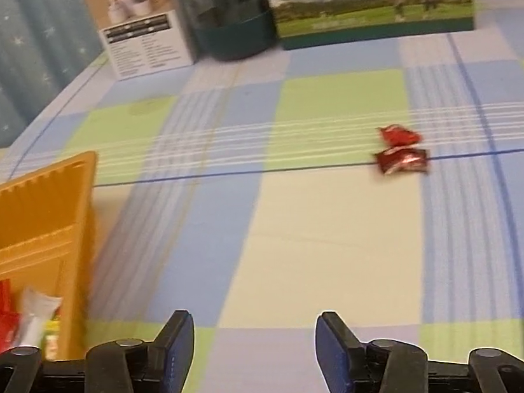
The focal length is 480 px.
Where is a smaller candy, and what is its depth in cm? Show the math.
Location: (395, 160)
Edges: (376, 162), (429, 158)
Size in pixels = sqrt((429 - 376)^2 + (162 - 158)^2) = 53 px
True size: about 4.8 cm
Depth = focal length * true size / size in pixels = 480 * 4.8 / 53 = 43.5 cm
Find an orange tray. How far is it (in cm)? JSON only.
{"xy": [27, 231], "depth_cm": 48.1}
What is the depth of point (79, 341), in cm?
33.2
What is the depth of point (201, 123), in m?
0.561
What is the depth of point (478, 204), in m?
0.362
